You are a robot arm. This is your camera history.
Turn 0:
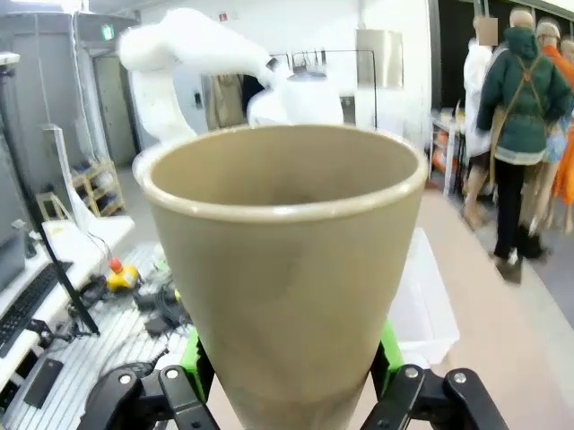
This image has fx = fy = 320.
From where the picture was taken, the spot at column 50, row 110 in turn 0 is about 2.48m away.
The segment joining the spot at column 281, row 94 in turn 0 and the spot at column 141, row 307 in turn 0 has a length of 0.66m.
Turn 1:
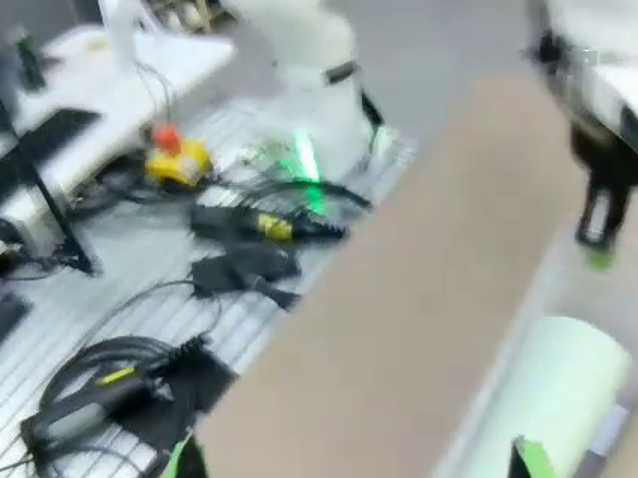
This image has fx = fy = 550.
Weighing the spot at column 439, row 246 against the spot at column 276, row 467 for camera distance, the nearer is the spot at column 276, row 467.
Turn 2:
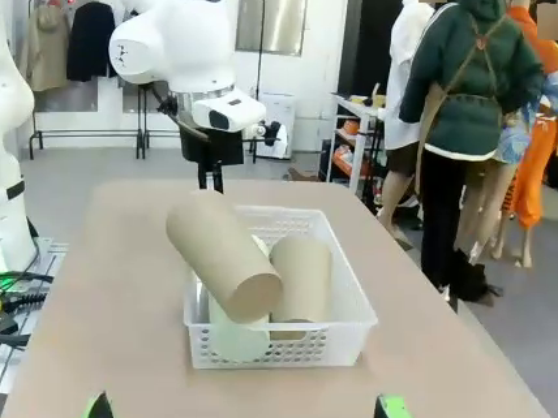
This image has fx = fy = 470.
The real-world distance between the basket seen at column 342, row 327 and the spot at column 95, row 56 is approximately 3.81m.
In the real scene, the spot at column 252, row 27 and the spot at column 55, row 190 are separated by 2.17m, point to point.
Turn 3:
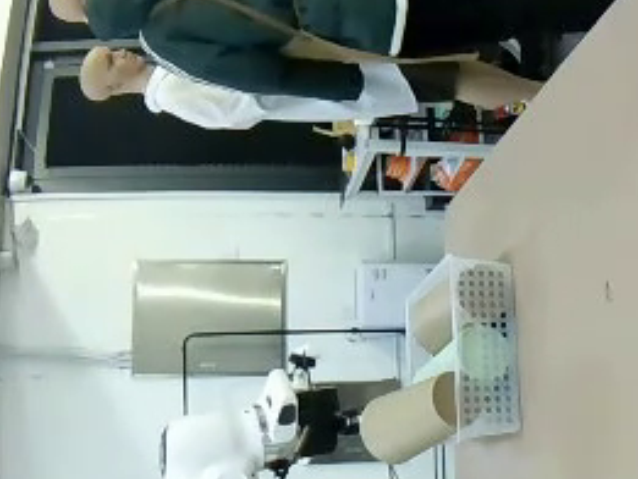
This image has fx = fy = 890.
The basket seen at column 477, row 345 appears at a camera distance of 0.91m.
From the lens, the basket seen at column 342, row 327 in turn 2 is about 0.49m away.
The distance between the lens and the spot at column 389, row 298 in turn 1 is 0.51m.
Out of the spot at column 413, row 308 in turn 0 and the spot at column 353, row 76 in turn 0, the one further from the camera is the spot at column 353, row 76 in turn 0.
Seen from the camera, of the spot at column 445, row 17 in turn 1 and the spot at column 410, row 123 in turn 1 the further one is the spot at column 445, row 17 in turn 1.
